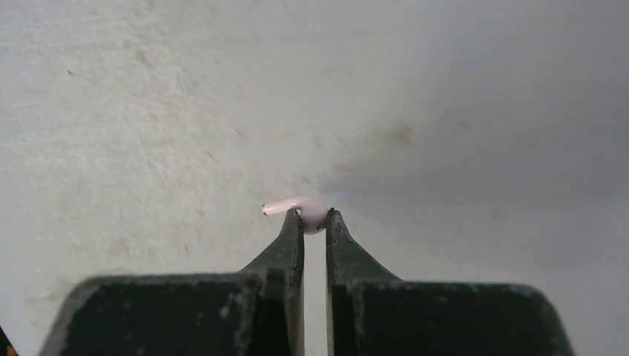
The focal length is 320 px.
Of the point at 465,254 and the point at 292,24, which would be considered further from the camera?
the point at 465,254

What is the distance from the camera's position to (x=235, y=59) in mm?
144

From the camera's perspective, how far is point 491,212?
0.170 metres

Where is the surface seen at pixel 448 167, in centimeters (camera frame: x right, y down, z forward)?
(6.6, -0.5, 16.1)

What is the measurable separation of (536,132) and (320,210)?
11.1 cm

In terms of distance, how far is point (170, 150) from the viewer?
0.162 metres

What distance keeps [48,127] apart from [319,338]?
19.7cm

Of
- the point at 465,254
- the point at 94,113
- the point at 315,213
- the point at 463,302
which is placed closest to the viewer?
the point at 463,302

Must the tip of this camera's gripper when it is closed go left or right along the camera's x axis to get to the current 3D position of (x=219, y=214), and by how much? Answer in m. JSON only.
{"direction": "left", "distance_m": 0.053}

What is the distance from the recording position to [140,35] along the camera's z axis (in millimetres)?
141

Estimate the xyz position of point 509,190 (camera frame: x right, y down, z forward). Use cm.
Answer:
(10.0, 0.7, 16.5)

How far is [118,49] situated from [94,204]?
87mm

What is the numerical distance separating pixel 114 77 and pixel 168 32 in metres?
0.035

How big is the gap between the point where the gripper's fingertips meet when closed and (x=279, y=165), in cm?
3.4

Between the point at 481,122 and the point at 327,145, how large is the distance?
0.242 ft

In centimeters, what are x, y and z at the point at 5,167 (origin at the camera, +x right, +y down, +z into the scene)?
(-16.7, -0.6, 16.9)

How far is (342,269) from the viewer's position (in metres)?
0.081

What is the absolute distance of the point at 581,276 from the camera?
184 mm

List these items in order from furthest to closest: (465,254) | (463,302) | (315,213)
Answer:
(465,254) > (315,213) > (463,302)

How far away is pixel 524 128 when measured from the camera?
0.497 feet

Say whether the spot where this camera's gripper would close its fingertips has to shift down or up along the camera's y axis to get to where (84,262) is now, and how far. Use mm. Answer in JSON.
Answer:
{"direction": "down", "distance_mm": 34}

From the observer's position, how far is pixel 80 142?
0.162m

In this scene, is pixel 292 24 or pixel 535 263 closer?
pixel 292 24

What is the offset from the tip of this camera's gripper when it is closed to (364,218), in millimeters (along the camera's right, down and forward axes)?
(26, 4, 24)

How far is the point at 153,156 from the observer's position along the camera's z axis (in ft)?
0.537

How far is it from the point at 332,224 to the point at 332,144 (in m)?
0.051

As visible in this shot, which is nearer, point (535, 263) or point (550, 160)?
point (550, 160)
